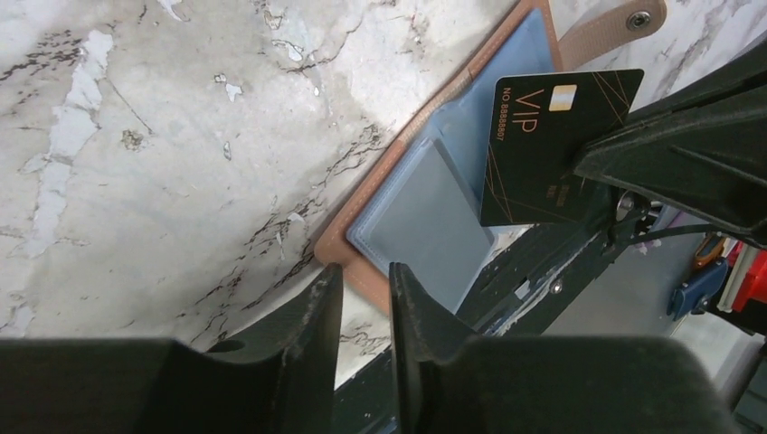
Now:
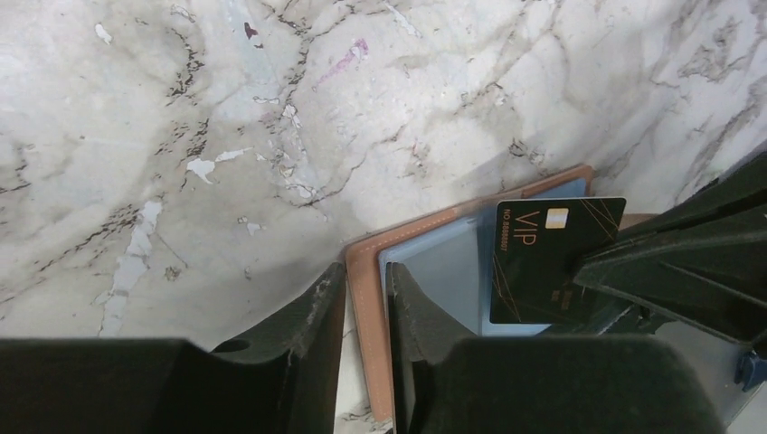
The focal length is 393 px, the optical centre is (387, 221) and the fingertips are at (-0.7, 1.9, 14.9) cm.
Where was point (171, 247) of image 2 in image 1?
[128, 102]
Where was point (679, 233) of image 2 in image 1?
[698, 111]
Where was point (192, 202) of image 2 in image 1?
[154, 41]
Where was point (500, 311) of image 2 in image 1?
[492, 212]
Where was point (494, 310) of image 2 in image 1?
[485, 211]
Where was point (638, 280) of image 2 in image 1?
[643, 168]
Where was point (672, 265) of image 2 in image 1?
[684, 149]
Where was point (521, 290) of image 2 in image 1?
[515, 187]
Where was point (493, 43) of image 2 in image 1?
out of view
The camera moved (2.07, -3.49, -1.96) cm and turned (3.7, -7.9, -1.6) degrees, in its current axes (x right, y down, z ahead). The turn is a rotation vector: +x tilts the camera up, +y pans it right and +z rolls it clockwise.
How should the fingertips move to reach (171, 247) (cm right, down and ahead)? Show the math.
In image 1: (128, 102)
Lens distortion: small
Corrected for the turn = (128, 102) rotated by (-3.7, 7.9, 1.6) degrees = (206, 131)
Parallax in y = 131 − 247 = -116 px
Pixels from centre = 131 − 221 = -90 px
Depth = (focal length × move down − pixels from centre × move ahead) / parallax = (393 × (-3.49) − (-90) × (-1.96)) / (-116) = (-1371.57 − 176.4) / (-116) = -1547.97 / (-116) = 13.3 cm
Right of the camera = (x − centre x) × depth / focal length = (171 − 387) × 13.3 / 393 = -7.3 cm
Down from the camera = (y − centre y) × depth / focal length = (247 − 221) × 13.3 / 393 = 0.9 cm
Offset = (right, down, depth) − fingertips = (-7.3, 0.9, 13.3) − (-0.7, 1.9, 14.9) = (-6.6, -1.0, -1.6) cm
Between the fingers? no
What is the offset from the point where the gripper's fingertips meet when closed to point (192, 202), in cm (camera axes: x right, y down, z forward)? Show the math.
In image 1: (154, 41)
Lens distortion: small
Corrected for the turn = (154, 41) rotated by (-3.7, 7.9, 1.6) degrees = (231, 76)
Parallax in y = 76 − 202 = -126 px
Pixels from centre = 76 − 221 = -145 px
Depth = (focal length × move down − pixels from centre × move ahead) / parallax = (393 × (-3.49) − (-145) × (-1.96)) / (-126) = (-1371.57 − 284.2) / (-126) = -1655.77 / (-126) = 13.1 cm
Right of the camera = (x − centre x) × depth / focal length = (192 − 387) × 13.1 / 393 = -6.5 cm
Down from the camera = (y − centre y) × depth / focal length = (202 − 221) × 13.1 / 393 = -0.6 cm
Offset = (right, down, depth) − fingertips = (-6.5, -0.6, 13.1) − (-0.7, 1.9, 14.9) = (-5.8, -2.5, -1.8) cm
Between the fingers? no
